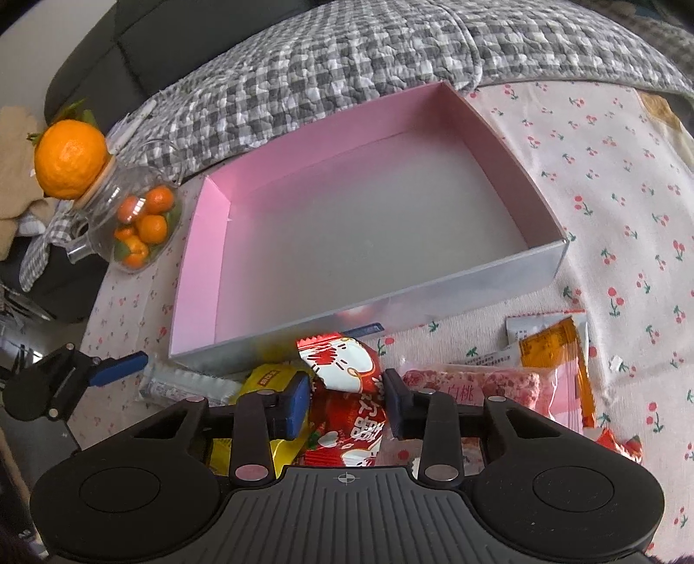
ok so the grey-checked quilt at (348, 64) and the red-and-white snack packet at (348, 386), which one is further away from the camera in this shot
The grey-checked quilt
ok so the shallow box at (454, 284) and the pink peach-print packet at (468, 388), which one is further away from the camera in this shot
The shallow box
ok so the spot at (337, 96) and the table at (606, 195), which one is further away from the camera in this shot
The spot at (337, 96)
ok so the spot at (277, 313) and the orange-and-white sachet at (549, 347), which one is further away from the camera in this shot
The spot at (277, 313)
